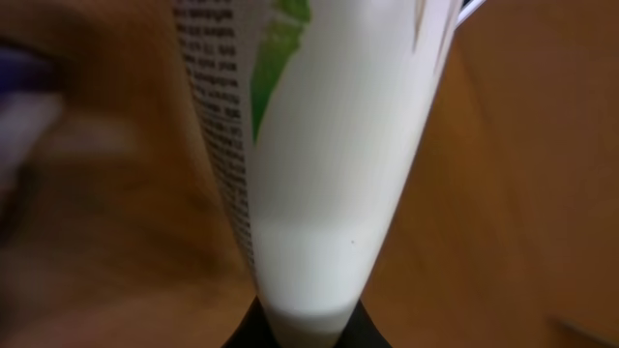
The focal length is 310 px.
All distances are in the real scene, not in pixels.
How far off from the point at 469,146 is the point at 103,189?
1.079 ft

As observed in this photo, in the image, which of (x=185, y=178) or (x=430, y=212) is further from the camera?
(x=430, y=212)

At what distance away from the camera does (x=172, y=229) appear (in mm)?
169

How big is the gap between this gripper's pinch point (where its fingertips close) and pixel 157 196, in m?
0.10

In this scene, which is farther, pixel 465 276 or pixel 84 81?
pixel 465 276

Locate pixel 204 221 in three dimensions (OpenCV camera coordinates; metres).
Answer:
(-0.058, 0.028, 0.178)

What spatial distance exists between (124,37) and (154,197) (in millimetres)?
77

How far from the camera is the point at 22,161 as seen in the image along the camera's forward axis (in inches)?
5.08

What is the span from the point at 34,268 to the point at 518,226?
1.736 ft

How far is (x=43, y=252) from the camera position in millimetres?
138

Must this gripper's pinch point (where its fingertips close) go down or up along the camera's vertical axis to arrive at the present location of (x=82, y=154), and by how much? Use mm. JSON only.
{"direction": "up", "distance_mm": 43}

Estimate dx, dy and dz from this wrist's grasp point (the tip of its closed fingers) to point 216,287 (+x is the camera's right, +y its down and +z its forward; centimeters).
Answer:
(-5.5, 3.5, 9.5)

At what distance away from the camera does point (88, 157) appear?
14.1 centimetres

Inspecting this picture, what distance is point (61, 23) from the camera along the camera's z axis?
0.13 metres

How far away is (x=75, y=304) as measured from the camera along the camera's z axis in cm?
15.0

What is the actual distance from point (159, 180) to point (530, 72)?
410 mm

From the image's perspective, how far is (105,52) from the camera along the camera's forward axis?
138 mm

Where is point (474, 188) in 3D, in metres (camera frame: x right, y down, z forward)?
(0.191, 0.019, 0.355)

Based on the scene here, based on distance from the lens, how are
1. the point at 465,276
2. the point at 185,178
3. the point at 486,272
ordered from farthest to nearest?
the point at 486,272 → the point at 465,276 → the point at 185,178

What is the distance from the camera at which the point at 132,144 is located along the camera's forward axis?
15.1 cm

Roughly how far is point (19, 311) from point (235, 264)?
10.0 cm

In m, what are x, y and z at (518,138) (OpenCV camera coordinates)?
(0.262, -0.042, 0.384)

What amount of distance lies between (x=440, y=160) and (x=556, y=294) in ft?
1.54

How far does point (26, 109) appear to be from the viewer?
0.13 metres

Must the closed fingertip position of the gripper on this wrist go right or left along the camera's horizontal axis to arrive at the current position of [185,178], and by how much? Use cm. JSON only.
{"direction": "left", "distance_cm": 6.5}

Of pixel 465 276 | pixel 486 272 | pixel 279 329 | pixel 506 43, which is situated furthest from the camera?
pixel 486 272

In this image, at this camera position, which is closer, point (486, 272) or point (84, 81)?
point (84, 81)
